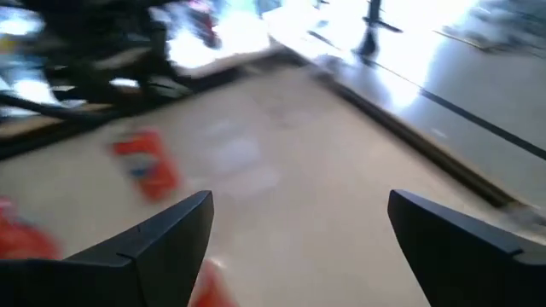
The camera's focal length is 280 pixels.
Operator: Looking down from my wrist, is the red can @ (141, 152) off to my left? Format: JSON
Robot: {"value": true}
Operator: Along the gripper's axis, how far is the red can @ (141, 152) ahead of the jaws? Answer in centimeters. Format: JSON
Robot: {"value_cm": 24.5}
